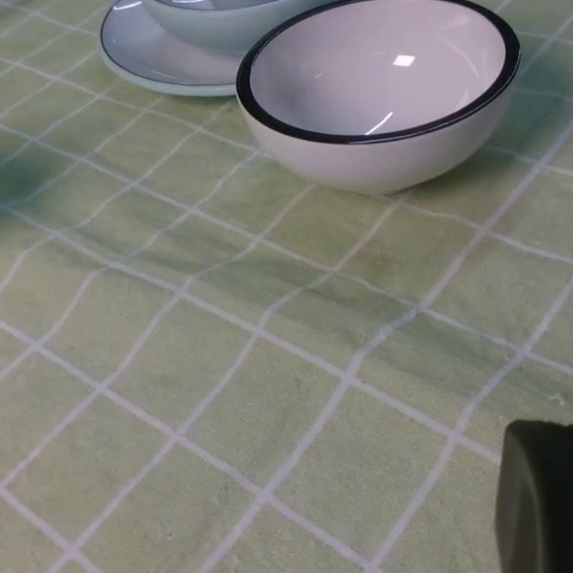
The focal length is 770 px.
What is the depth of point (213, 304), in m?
0.303
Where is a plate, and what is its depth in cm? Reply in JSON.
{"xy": [150, 58], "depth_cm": 43.4}
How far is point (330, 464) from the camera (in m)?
0.247
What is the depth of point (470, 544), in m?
0.222
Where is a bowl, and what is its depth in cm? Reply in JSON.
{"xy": [375, 80], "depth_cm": 35.1}
